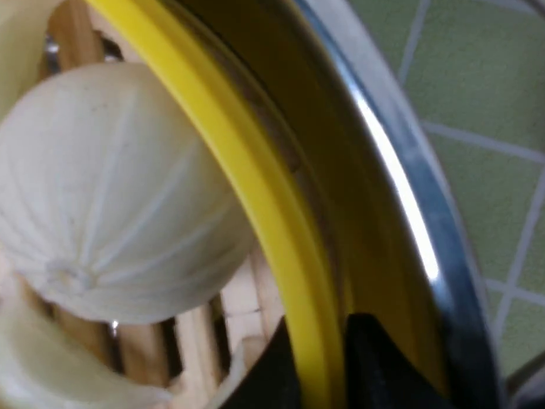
| depth of point column 103, row 153 | 0.102 m |
| estimated depth of point column 109, row 217 | 0.103 m |
| point column 419, row 375 depth (from camera) | 0.086 m |
| point column 398, row 388 depth (from camera) | 0.083 m |
| point column 339, row 338 to point column 419, row 375 straight line | 0.014 m |
